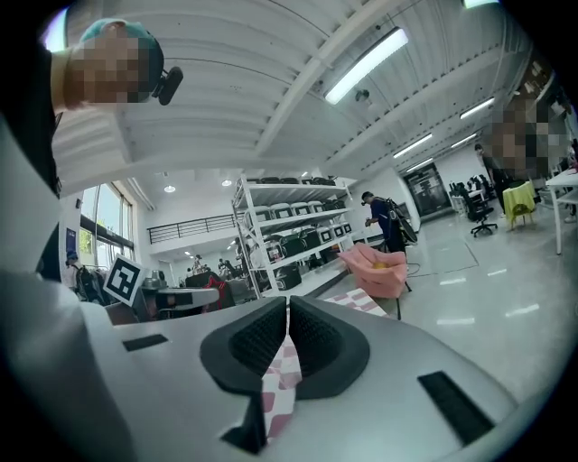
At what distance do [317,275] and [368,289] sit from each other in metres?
0.698

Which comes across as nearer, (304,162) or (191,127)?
(191,127)

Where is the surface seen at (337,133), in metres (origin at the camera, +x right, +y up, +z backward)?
(0.981, 1.904, -2.281)

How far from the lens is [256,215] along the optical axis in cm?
147.5

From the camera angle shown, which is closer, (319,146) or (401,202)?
(319,146)

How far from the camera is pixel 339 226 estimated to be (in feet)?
7.268

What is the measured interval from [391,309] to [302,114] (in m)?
2.903

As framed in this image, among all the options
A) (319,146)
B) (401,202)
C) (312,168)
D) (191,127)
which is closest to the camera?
(191,127)

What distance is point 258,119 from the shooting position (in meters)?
1.592

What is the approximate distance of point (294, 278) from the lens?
1538 mm

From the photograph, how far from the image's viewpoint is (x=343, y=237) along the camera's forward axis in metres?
2.005

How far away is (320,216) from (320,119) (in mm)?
1623

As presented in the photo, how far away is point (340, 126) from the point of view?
6.843 feet

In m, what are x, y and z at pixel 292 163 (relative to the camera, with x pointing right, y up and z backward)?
(0.092, 1.359, -2.622)

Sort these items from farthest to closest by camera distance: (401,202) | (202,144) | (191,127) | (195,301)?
(401,202) → (202,144) → (191,127) → (195,301)

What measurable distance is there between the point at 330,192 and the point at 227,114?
201.9 cm

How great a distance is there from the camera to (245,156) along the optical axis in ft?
6.705

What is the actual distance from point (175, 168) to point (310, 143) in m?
2.401

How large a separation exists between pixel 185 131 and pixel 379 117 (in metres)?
3.321

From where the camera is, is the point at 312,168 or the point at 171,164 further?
the point at 312,168

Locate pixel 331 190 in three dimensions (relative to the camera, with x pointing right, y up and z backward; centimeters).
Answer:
(77.1, 68.7, -226.5)

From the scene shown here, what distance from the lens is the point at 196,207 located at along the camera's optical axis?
6.320 metres

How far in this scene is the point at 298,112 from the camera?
1.625m
